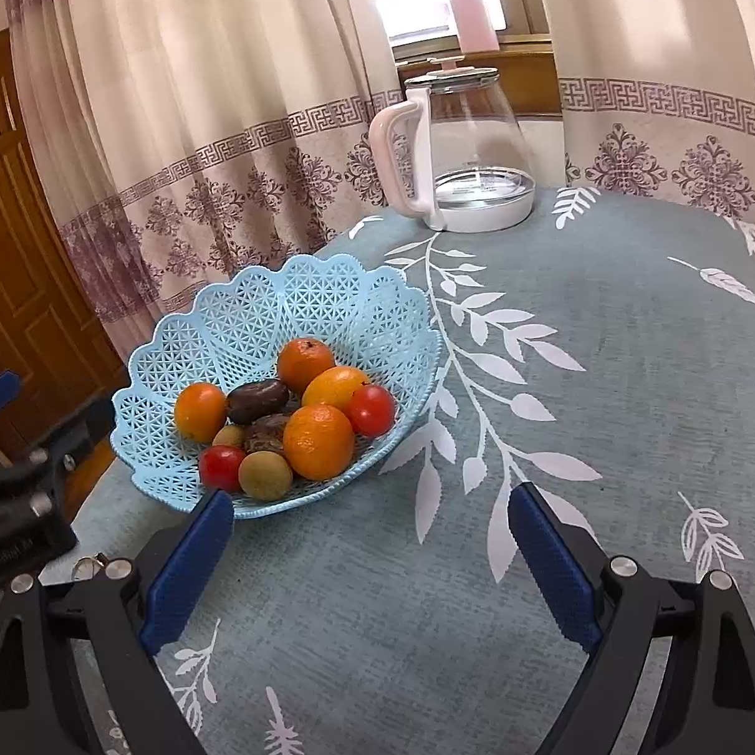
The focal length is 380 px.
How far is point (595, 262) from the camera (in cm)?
30.3
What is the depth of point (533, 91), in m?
0.425
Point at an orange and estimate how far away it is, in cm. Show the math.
Position in the image: (317, 432)
Endpoints: (318, 404), (318, 480)
Apparent span = 480 - 404 = 76 px
Real span ≈ 3.8 cm
Depth = focal length × real span / apparent span = 380 × 3.8 / 76 = 19.0 cm
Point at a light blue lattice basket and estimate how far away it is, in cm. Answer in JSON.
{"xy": [372, 319], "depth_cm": 27.8}
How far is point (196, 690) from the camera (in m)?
0.132
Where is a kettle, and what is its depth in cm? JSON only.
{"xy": [472, 178], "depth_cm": 40.4}
